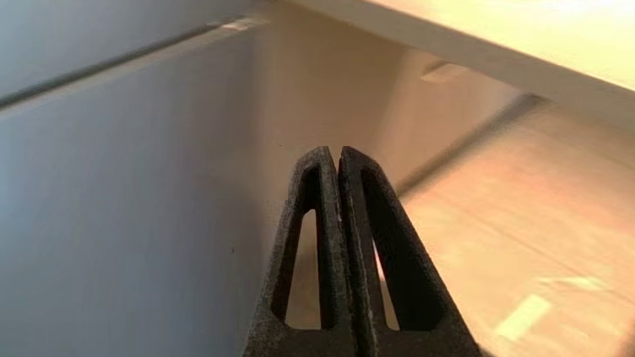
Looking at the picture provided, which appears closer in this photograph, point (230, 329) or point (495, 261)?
point (230, 329)

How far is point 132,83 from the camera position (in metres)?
0.668

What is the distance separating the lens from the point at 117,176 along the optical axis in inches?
28.12

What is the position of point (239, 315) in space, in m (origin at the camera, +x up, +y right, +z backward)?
(-0.273, -0.159, -1.085)

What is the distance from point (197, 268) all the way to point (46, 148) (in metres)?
0.373

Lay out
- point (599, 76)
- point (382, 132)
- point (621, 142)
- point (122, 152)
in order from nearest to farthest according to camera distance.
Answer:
point (599, 76), point (122, 152), point (382, 132), point (621, 142)

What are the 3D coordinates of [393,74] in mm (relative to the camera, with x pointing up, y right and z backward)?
(229, 163, -1219)

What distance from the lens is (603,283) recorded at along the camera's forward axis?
1.443m

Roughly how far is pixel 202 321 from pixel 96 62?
0.555 m

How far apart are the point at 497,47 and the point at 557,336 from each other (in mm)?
957

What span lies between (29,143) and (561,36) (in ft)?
1.987

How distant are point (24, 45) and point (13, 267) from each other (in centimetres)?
28.3

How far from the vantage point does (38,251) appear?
67.6 cm

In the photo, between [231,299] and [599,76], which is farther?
[231,299]

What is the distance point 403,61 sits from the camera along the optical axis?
1.219 m

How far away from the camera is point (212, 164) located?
834 mm

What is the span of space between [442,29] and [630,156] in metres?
1.491

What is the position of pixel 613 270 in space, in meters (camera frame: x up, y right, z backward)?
(-0.241, 0.772, -1.467)

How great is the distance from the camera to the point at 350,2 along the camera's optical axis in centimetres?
71.3

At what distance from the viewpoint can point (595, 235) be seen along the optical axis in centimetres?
156.0

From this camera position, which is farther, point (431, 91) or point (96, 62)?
point (431, 91)

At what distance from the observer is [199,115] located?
2.534 ft

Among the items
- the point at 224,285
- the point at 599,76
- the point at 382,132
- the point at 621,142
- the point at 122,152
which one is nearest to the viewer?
the point at 599,76
